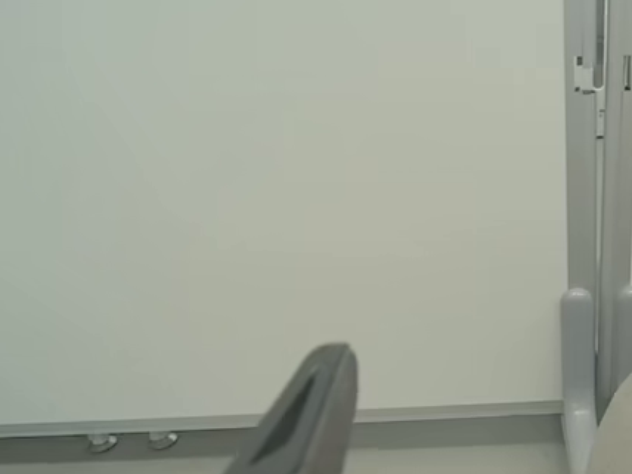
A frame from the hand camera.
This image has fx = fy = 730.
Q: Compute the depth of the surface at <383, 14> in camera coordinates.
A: Maybe 76.0 cm.
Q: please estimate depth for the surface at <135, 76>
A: Roughly 83.7 cm from the viewpoint.
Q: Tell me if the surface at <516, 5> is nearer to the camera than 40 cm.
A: No.
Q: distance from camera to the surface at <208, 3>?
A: Close to 79.2 cm.
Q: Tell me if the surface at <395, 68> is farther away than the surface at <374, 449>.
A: No.
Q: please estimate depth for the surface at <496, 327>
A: 85.2 cm.
